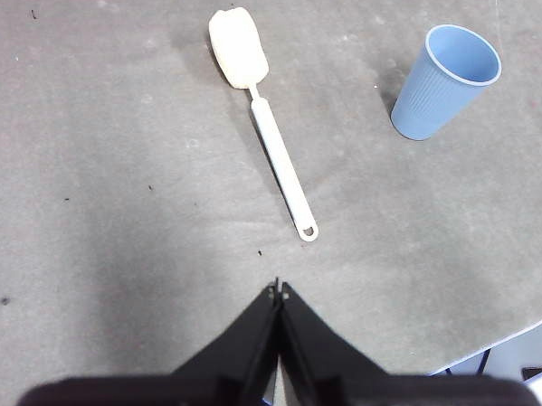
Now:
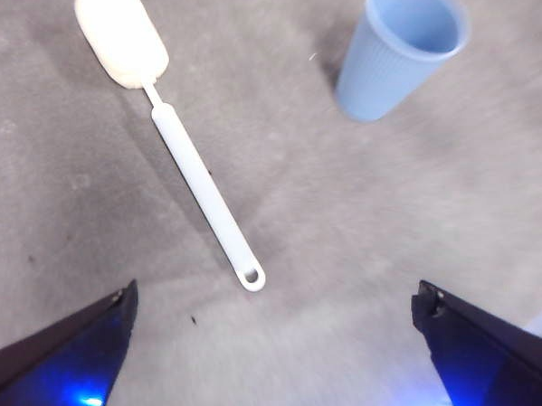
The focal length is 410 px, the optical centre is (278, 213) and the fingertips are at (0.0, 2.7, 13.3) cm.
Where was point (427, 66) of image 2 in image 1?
[468, 90]
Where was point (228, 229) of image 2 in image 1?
[296, 191]
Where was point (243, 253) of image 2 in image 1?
[304, 213]
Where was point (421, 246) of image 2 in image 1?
[447, 238]
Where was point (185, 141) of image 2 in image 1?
[273, 127]
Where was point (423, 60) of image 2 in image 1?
[465, 81]
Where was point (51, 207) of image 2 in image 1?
[169, 156]
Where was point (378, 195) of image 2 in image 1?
[417, 195]
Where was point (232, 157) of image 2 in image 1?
[304, 147]
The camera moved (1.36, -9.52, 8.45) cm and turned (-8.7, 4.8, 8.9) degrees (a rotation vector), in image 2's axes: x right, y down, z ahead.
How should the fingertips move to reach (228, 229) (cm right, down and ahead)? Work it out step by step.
Match in image 1: (296, 191)
Lens distortion: small
Without the rotation = (296, 191) rotated by (8.7, -4.8, -8.9) degrees = (253, 128)
Disparity in y = 128 - 229 = -101 px
Pixels from centre = 128 - 213 = -85 px
Depth = (focal length * move down - pixels from centre * move ahead) / disparity = (410 * (-9.52) - (-85) * 8.45) / (-101) = (-3903.2 - (-718.25)) / (-101) = -3184.95 / (-101) = 31.5 cm
Right of the camera = (x - centre x) * depth / focal length = (228 - 278) * 31.5 / 410 = -3.8 cm
Down from the camera = (y - centre y) * depth / focal length = (229 - 213) * 31.5 / 410 = 1.2 cm
Offset = (right, down, depth) - fingertips = (-3.8, 1.2, 31.5) - (0.0, 2.7, 13.3) = (-3.8, -1.5, 18.2) cm
If I closed now, would that point be between the fingertips? no
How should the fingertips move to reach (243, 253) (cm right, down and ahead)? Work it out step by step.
Match in image 1: (304, 213)
Lens distortion: small
Without the rotation = (304, 213) rotated by (8.7, -4.8, -8.9) degrees = (265, 149)
Disparity in y = 149 - 253 = -104 px
Pixels from centre = 149 - 213 = -64 px
Depth = (focal length * move down - pixels from centre * move ahead) / disparity = (410 * (-9.52) - (-64) * 8.45) / (-104) = (-3903.2 - (-540.8)) / (-104) = -3362.4 / (-104) = 32.3 cm
Right of the camera = (x - centre x) * depth / focal length = (243 - 278) * 32.3 / 410 = -2.8 cm
Down from the camera = (y - centre y) * depth / focal length = (253 - 213) * 32.3 / 410 = 3.2 cm
Offset = (right, down, depth) - fingertips = (-2.8, 3.2, 32.3) - (0.0, 2.7, 13.3) = (-2.8, 0.5, 19.0) cm
If I closed now, would that point be between the fingertips? no
